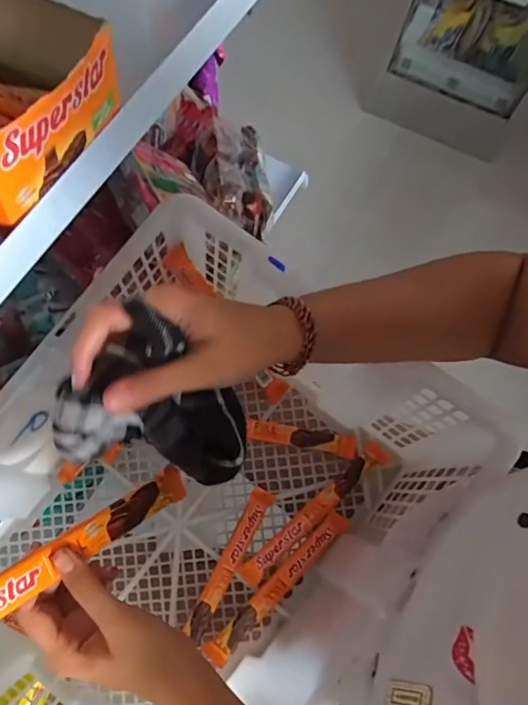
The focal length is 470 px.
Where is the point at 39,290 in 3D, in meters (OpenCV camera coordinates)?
(-0.293, -0.073, 0.593)

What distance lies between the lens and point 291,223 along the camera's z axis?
6.569 ft

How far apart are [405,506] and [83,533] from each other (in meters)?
0.303

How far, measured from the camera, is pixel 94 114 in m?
0.286

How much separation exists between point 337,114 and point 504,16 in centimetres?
44.2

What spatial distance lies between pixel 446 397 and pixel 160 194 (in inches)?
15.18

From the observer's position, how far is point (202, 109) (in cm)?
84.2

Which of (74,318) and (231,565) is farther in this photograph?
(231,565)

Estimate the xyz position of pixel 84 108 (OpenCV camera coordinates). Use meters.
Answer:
(-0.101, -0.128, 0.275)

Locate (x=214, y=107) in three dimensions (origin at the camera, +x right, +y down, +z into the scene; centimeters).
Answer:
(-9.1, -37.2, 83.1)

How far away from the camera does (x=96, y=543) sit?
0.267m

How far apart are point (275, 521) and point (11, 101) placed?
42.6 centimetres

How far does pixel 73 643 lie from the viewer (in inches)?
9.45

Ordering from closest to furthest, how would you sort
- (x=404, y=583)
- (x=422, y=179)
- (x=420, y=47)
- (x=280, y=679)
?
(x=404, y=583) → (x=280, y=679) → (x=420, y=47) → (x=422, y=179)

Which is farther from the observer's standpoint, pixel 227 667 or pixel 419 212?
pixel 419 212

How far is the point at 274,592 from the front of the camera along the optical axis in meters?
0.461

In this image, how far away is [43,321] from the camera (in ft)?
1.938

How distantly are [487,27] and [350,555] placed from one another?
1466mm

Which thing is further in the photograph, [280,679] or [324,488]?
[324,488]

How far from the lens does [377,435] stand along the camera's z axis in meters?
0.531

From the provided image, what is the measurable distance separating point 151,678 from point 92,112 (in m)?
0.327

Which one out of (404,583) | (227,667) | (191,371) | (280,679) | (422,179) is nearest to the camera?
(191,371)

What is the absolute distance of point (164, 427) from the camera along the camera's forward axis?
0.878 ft
